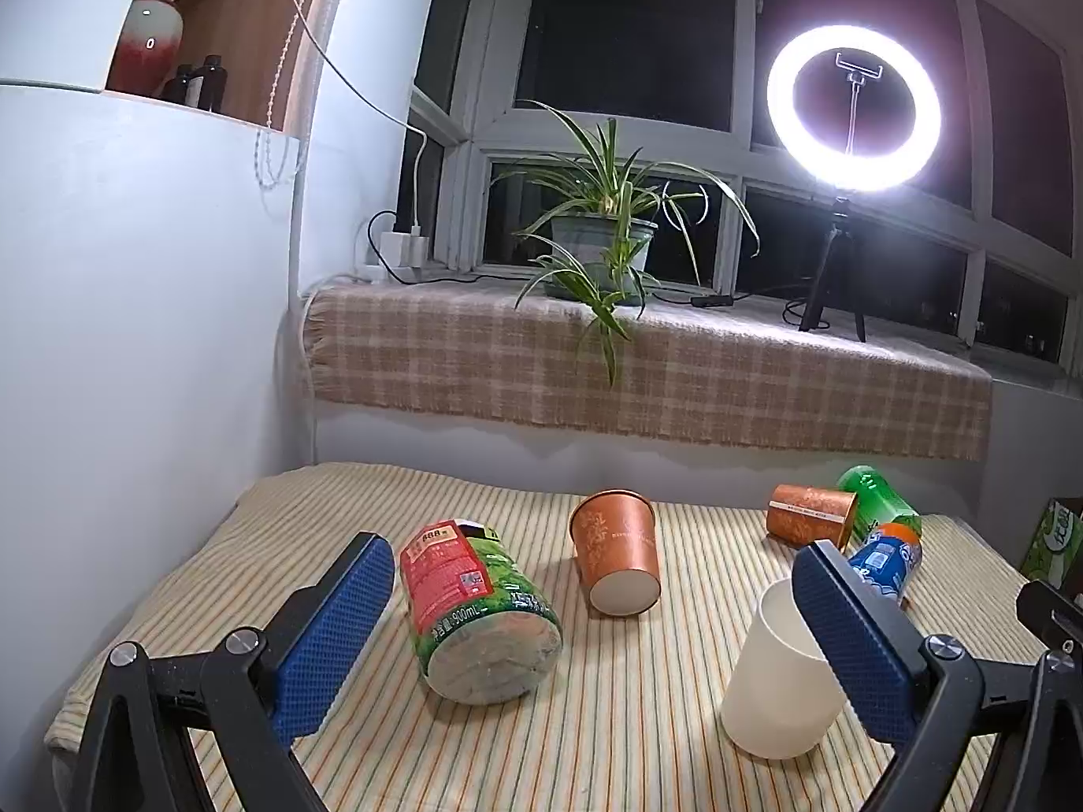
**Question:** Looking from the camera, should the label 'the orange cup at <610, 525> is on the left of the green bottle at <882, 504>' be rejected?
**Answer:** no

**Question:** After turning the picture upside down, would the orange cup at <610, 525> end up nearer the bottom edge than the white cup at <781, 703>?
**Answer:** yes

**Question:** Lowering the maximum range of a depth filter until one of the green bottle at <882, 504> or the white cup at <781, 703> is dropped, which goes first?
**Answer:** the green bottle

**Question:** Someone directly in front of the camera, looking back at it, wants to face the green bottle at <882, 504>. Should they turn left or right?
**Answer:** left

**Question:** Taking x as the pixel column, increasing rightward, which object would argmin over x return: the white cup at <781, 703> or the orange cup at <610, 525>?
**Answer:** the orange cup

**Question:** Consider two claims. First: the white cup at <781, 703> is farther from the lens than the orange cup at <610, 525>. Second: the orange cup at <610, 525> is farther from the lens than the white cup at <781, 703>. Which one is correct, the second claim or the first claim?
**Answer:** the second claim

